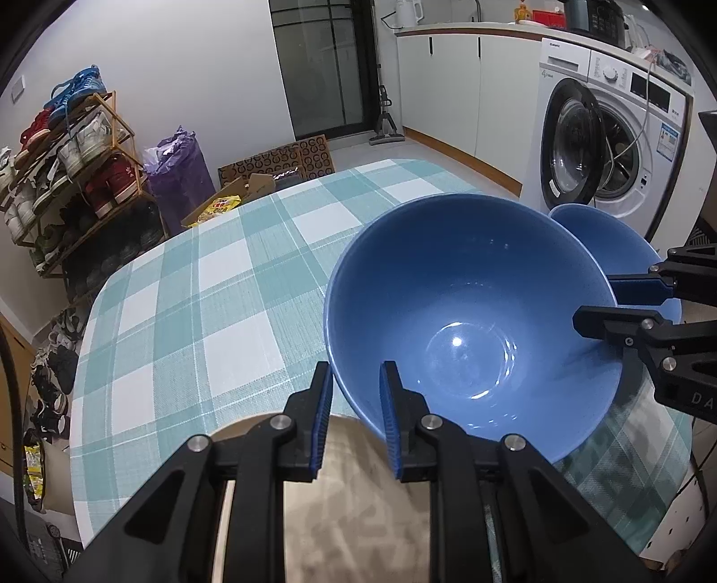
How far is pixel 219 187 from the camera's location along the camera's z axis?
1.02 metres

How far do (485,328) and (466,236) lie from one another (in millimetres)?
70

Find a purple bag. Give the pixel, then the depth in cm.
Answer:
(179, 165), 64.3 cm

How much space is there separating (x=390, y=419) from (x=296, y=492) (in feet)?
0.37

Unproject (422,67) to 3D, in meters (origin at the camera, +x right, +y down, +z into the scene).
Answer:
(0.416, -1.456, 1.244)

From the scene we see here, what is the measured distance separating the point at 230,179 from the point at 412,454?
118.7 cm

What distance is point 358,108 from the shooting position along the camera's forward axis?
1633 millimetres

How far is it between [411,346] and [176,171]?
0.86 metres

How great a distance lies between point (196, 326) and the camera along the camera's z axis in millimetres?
268

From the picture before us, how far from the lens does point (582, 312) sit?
11.2 centimetres

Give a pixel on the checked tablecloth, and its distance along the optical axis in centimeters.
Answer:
(201, 305), 28.8 centimeters

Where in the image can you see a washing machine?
(604, 148)

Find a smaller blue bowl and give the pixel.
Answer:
(628, 250)

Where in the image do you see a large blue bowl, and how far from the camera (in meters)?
(471, 323), 0.193 meters

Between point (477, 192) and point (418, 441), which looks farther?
point (477, 192)

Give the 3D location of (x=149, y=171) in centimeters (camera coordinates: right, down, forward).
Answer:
(-64.9, -39.5, 61.2)

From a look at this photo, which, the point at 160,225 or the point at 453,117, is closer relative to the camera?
the point at 160,225

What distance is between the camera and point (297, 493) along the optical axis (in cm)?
14.2

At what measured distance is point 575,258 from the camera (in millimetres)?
136

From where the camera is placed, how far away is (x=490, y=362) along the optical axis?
0.587 feet

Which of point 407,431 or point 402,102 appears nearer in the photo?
point 407,431

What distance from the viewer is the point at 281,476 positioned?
0.203 ft

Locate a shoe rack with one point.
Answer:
(67,170)
